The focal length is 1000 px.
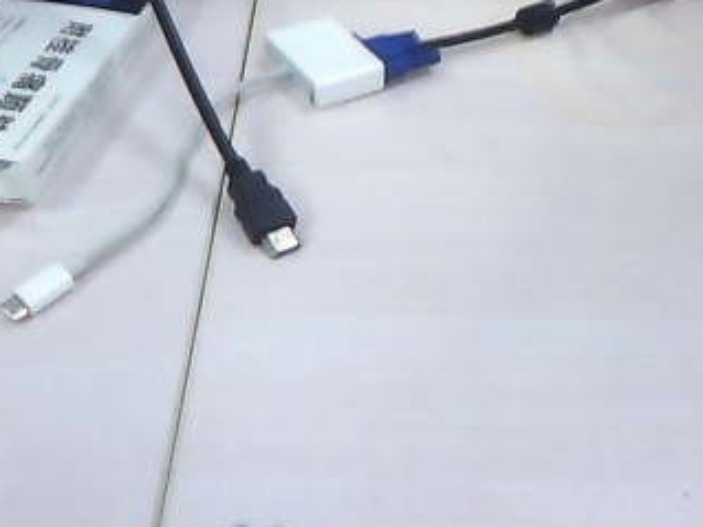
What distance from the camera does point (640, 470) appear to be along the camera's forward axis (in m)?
0.327

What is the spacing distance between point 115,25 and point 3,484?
0.255m

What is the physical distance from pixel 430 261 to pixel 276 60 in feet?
0.527

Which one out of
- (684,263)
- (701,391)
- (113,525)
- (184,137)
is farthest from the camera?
(184,137)

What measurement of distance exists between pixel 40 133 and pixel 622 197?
251 mm

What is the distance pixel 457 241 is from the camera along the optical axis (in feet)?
1.341

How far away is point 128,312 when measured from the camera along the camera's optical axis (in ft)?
1.228

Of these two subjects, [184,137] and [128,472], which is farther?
[184,137]

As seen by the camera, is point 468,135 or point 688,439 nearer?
point 688,439

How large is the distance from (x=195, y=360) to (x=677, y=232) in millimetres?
206

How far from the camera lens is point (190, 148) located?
451 millimetres

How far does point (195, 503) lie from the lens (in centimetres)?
31.4

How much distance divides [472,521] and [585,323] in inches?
3.90

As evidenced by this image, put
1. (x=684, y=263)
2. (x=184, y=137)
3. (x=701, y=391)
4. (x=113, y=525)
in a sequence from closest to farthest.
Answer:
(x=113, y=525) < (x=701, y=391) < (x=684, y=263) < (x=184, y=137)

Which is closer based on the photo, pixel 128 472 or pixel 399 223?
pixel 128 472

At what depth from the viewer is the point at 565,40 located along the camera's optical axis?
539mm

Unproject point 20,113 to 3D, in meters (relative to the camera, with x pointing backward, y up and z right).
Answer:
(-0.431, 0.065, -0.143)

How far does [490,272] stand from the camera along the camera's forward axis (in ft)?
1.297

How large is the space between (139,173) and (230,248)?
0.065 m

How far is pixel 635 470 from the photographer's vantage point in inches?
12.86

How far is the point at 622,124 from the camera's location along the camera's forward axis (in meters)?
0.479

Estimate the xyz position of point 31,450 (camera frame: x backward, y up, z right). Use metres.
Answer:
(-0.327, -0.059, -0.101)

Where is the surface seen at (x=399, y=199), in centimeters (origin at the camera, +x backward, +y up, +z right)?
(-43.0, 2.8, 2.1)
